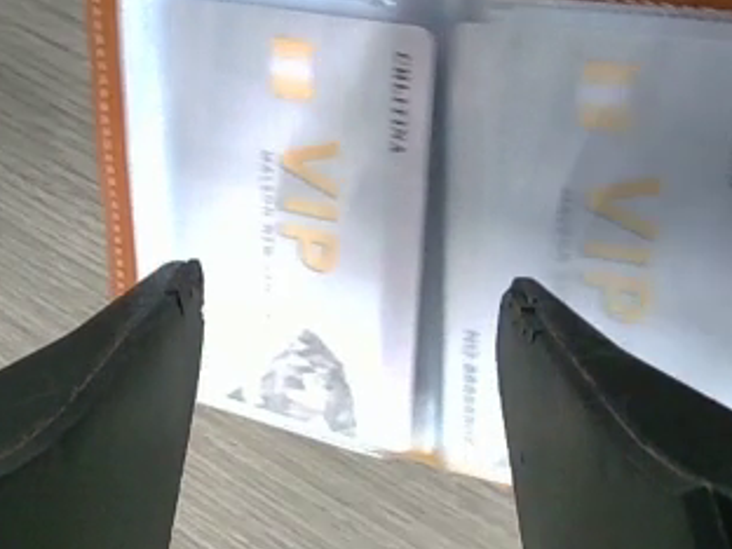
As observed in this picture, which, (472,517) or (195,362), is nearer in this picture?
(195,362)

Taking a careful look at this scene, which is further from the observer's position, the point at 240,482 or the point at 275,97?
the point at 240,482

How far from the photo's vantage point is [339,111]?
0.547 feet

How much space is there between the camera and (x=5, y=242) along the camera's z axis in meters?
0.235

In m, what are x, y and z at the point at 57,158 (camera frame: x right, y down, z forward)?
(-0.073, -0.028, 0.215)

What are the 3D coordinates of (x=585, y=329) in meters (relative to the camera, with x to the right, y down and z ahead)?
(0.027, 0.007, 0.116)

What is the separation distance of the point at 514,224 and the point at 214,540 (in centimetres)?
13.0

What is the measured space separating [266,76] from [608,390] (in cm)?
9.9

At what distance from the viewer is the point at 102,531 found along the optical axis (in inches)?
3.77

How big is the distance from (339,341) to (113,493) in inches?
3.54

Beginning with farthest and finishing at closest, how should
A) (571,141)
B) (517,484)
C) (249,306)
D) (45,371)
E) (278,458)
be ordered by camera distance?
(278,458)
(249,306)
(571,141)
(517,484)
(45,371)

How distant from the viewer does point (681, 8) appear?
0.463 feet

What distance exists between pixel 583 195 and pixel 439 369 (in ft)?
0.148

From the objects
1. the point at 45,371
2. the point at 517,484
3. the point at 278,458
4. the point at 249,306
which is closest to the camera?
the point at 45,371

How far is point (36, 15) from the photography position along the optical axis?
201mm

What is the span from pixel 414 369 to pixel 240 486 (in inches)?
2.83

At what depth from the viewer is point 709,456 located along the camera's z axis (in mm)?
78

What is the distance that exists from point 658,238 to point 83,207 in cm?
13.3

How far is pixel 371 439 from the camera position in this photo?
0.635ft

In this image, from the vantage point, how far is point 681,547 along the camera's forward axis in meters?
0.066

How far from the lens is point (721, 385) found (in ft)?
0.518

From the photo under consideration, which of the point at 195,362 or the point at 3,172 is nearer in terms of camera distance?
the point at 195,362

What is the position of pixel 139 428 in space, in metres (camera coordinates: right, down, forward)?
(-0.026, 0.018, 0.109)
